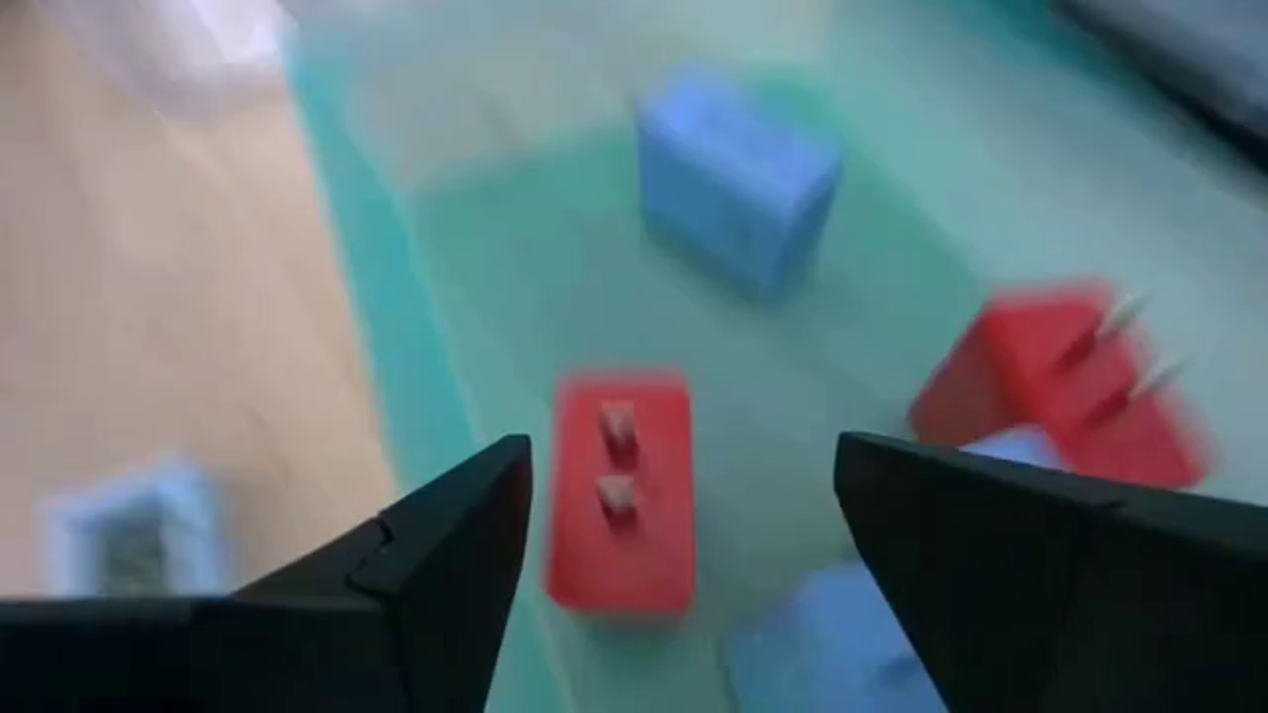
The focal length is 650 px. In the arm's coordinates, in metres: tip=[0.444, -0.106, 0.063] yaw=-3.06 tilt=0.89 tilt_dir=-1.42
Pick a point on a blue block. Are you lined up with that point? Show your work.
Blue block: at (738, 179)
Going straight down, the gripper lands at: (695, 495)
Gap right in the image: about 0.016 m
Gap up in the image: about 0.092 m
Image right, in the arm's axes = (cos(yaw), sin(yaw)) = (cos(-3.06), sin(-3.06)) = (-0.997, -0.082)
Image up, in the arm's axes = (-sin(yaw), cos(yaw)) = (0.082, -0.997)
Move = gap right * image right + gap up * image up = 0.016 * (-0.997, -0.082) + 0.092 * (0.082, -0.997) = (-0.008, -0.093) m
New position = tip + move = (0.444, -0.106) + (-0.008, -0.093) = (0.436, -0.199) m
Distance to move = sqrt((-0.008)^2 + (-0.093)^2) = 0.093 m
Lined up (within 0.02 m)? 0.093 >= 0.02, so no
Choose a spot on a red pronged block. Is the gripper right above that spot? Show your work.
Red pronged block: at (1062, 387)
Going straight down, the gripper lands at: (695, 495)
Gap right in the image: about 0.075 m
Gap up in the image: about 0.022 m
Image right, in the arm's axes = (cos(yaw), sin(yaw)) = (cos(-3.06), sin(-3.06)) = (-0.997, -0.082)
Image up, in the arm's axes = (-sin(yaw), cos(yaw)) = (0.082, -0.997)
Move = gap right * image right + gap up * image up = 0.075 * (-0.997, -0.082) + 0.022 * (0.082, -0.997) = (-0.073, -0.028) m
New position = tip + move = (0.444, -0.106) + (-0.073, -0.028) = (0.371, -0.134) m
Distance to move = sqrt((-0.073)^2 + (-0.028)^2) = 0.078 m
Lined up (within 0.02 m)? 0.078 >= 0.02, so no
